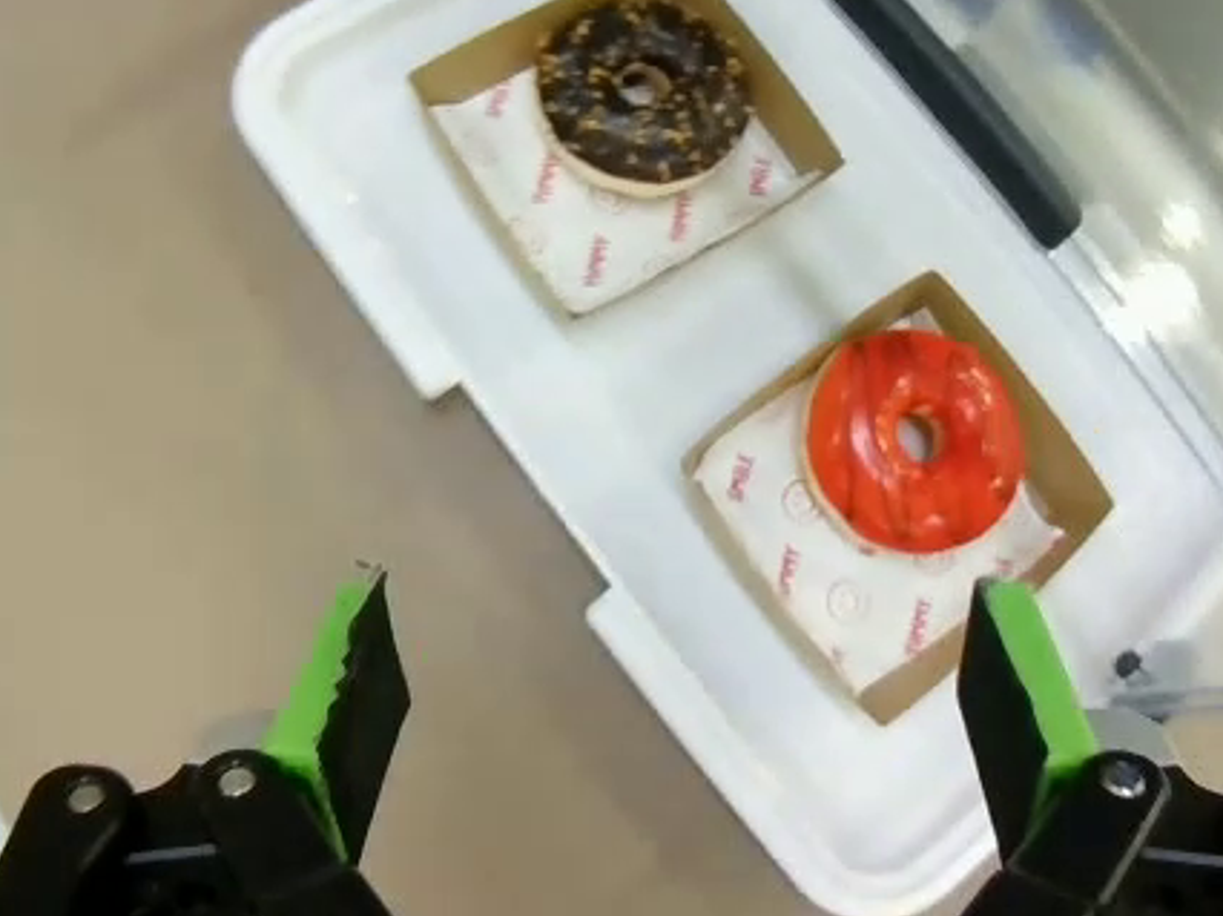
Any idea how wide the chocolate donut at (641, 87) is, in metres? 0.090 m, roughly.
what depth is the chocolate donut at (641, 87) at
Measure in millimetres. The chocolate donut at (641, 87) sits about 451 mm away.
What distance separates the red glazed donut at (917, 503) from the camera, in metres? Somewhere near 0.389 m.
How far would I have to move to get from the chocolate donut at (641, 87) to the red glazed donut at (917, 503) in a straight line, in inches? That's roughly 8.4 in.
